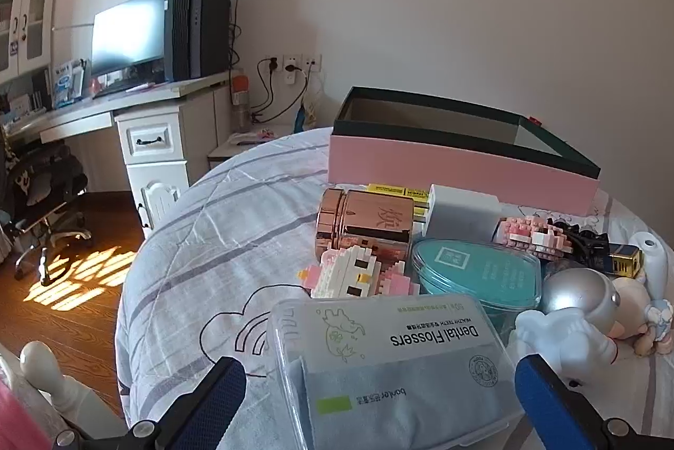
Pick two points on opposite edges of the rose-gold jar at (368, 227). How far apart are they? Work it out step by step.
True size ≈ 5.4 cm
Opposite edges: (317, 223), (411, 231)
Size in the image = √((411 − 317)² + (231 − 223)²) = 94 px
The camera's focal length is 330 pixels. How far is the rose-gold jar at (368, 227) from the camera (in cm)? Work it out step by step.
Distance from the camera = focal length × true size ÷ size in the image = 330 × 5.4 ÷ 94 = 19.0 cm
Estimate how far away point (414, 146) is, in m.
0.272
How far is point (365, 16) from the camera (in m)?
1.071
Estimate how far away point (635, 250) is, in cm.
17.6
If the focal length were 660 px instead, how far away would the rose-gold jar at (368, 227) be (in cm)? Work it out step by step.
Distance from the camera = focal length × true size ÷ size in the image = 660 × 5.4 ÷ 94 = 37.9 cm
